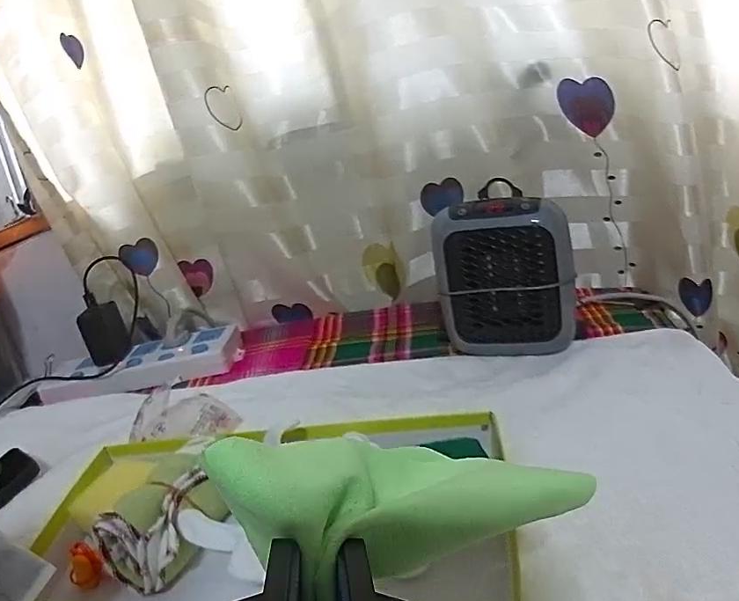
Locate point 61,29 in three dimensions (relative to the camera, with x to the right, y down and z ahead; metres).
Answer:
(-0.328, -0.331, 0.489)

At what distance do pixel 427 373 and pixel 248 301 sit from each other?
266 mm

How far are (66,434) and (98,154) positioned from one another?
12.05 inches

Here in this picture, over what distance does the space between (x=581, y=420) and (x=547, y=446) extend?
38 millimetres

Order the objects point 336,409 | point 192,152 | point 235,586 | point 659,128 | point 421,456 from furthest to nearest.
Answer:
point 192,152 → point 659,128 → point 336,409 → point 235,586 → point 421,456

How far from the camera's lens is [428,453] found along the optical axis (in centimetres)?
14.4

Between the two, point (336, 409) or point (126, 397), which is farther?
point (126, 397)

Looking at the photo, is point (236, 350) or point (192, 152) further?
point (236, 350)

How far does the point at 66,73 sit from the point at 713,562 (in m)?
0.70

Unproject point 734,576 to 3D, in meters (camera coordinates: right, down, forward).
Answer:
(0.190, 0.123, 0.201)

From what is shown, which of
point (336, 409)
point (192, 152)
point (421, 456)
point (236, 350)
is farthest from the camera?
point (236, 350)

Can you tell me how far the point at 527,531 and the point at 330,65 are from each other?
48.0 cm

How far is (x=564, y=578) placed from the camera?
228mm

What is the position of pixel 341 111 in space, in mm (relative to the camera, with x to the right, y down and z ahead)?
(-25, -202, 551)

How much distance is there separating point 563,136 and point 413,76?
0.538 feet

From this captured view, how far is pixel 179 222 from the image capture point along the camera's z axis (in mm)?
609

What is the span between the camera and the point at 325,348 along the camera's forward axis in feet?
1.81

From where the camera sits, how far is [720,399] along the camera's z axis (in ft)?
1.09

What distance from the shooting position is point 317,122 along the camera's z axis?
0.56 metres

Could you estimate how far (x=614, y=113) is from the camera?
0.50m

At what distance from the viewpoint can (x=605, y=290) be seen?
575 millimetres

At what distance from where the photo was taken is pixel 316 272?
23.83 inches

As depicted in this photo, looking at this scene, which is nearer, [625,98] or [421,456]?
[421,456]
